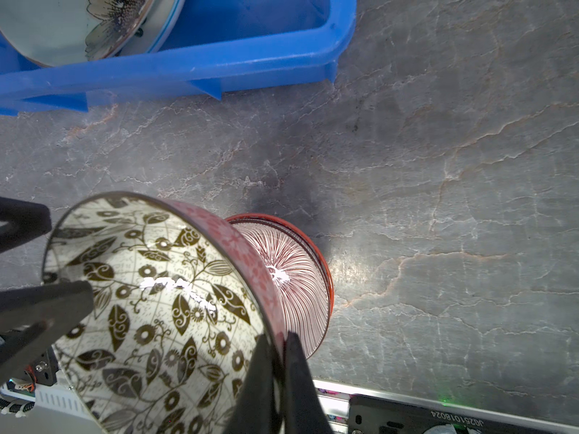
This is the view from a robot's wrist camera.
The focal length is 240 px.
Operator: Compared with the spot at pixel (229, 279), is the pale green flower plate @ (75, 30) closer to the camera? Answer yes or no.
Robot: No
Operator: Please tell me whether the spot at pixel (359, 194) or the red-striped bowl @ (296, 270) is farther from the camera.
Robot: The spot at pixel (359, 194)
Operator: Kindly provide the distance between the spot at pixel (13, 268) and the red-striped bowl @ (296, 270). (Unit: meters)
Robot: 0.42 meters
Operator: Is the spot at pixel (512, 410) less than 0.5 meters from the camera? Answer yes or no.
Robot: Yes
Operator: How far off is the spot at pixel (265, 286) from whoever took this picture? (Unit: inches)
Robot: 3 inches
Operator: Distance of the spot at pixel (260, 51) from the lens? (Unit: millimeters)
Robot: 121 millimeters
